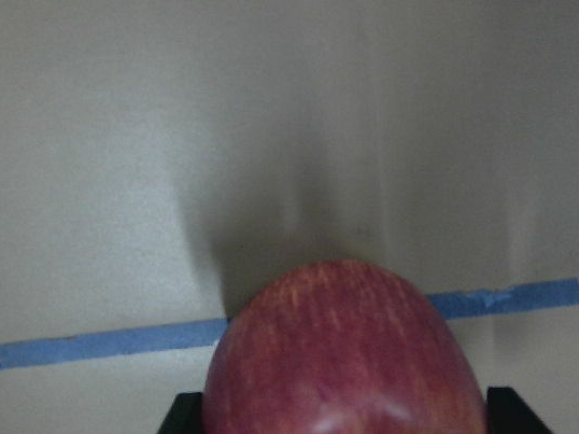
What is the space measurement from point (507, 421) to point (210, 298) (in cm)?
9.2

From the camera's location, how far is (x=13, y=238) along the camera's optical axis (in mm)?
155

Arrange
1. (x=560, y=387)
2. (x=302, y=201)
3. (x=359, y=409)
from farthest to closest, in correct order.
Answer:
1. (x=560, y=387)
2. (x=302, y=201)
3. (x=359, y=409)

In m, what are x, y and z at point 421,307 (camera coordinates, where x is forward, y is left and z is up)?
(0.150, -0.040, -0.027)

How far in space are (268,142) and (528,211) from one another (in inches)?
3.12

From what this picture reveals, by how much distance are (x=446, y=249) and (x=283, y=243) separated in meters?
0.05

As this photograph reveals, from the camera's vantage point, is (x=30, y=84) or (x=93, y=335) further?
(x=93, y=335)

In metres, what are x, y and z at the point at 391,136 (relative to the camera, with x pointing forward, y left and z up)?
(0.140, -0.028, 0.023)

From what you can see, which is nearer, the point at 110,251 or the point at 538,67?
the point at 538,67

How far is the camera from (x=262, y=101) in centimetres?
13.8

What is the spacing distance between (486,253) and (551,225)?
0.067 ft

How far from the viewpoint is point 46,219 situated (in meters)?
0.15

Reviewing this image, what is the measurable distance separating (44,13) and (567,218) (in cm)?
15.6

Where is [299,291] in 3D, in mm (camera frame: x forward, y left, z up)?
(149, -3, -22)

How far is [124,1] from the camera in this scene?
130 mm

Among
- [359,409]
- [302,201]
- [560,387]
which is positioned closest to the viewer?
[359,409]

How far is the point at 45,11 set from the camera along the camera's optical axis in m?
0.13

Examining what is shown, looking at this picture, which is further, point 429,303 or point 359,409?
point 429,303

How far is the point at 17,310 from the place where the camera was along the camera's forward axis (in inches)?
6.44

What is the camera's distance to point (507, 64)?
0.433ft

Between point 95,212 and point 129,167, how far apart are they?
18 millimetres

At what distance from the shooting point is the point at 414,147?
0.14 meters

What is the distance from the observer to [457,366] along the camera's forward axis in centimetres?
14.1
